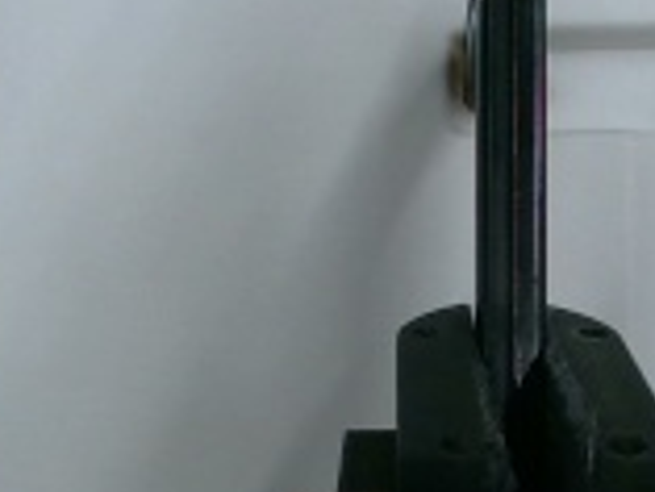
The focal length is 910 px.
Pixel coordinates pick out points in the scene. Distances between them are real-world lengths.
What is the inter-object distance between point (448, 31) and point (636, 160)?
0.031 meters

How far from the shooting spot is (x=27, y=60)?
0.138 meters

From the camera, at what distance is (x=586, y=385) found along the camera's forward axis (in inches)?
3.23

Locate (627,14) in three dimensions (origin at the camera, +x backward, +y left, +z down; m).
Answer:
(-0.117, -0.039, -0.030)

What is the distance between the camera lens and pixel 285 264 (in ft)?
0.403

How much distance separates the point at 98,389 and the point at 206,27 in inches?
2.05

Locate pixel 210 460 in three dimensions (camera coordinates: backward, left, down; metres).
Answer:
(-0.119, 0.015, 0.028)

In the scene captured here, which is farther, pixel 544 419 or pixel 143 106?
pixel 143 106

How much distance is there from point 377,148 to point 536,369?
0.044 meters

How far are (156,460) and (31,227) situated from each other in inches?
1.50

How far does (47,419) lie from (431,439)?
6.7 centimetres

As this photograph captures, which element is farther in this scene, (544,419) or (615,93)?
(615,93)

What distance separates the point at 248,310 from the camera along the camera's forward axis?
122mm

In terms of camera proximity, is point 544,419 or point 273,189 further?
point 273,189

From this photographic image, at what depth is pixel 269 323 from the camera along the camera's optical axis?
12.1 centimetres

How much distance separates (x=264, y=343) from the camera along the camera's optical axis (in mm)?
121

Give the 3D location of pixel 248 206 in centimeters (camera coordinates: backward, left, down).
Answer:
(-12.6, 1.0, -0.5)

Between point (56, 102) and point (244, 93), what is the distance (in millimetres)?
28

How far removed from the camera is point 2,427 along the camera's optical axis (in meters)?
0.125

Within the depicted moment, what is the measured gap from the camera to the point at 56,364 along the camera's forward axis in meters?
0.126

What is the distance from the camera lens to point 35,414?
125 millimetres
